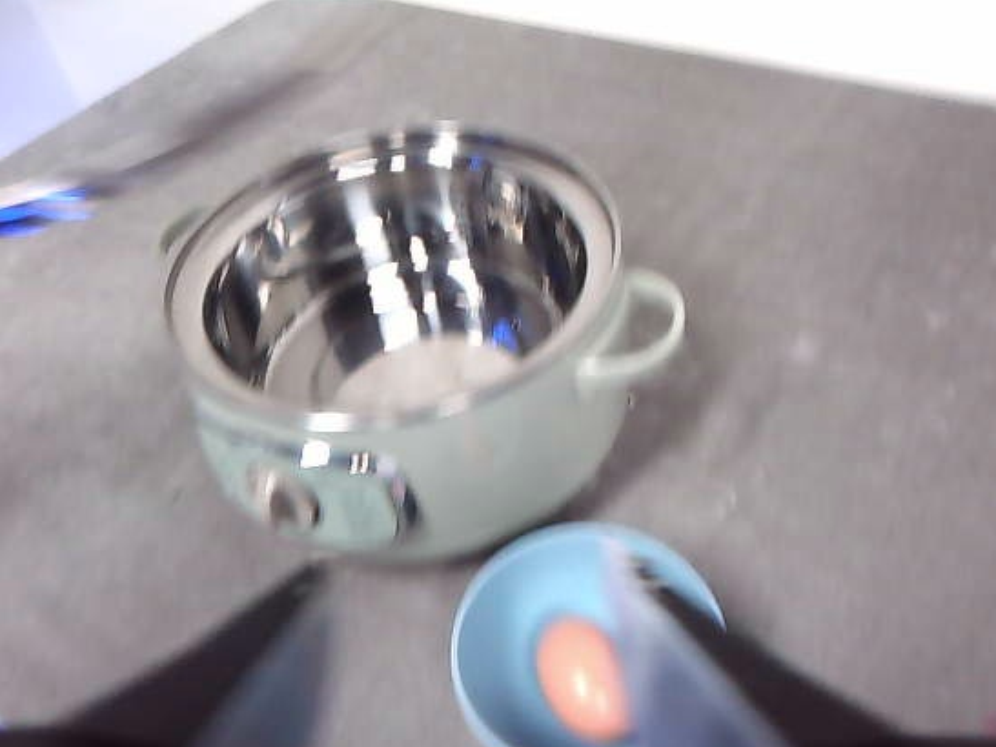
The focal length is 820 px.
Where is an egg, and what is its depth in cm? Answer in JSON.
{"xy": [579, 673], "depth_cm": 36.8}
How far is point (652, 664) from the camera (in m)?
0.108
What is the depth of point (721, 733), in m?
0.089
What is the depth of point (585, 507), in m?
0.468
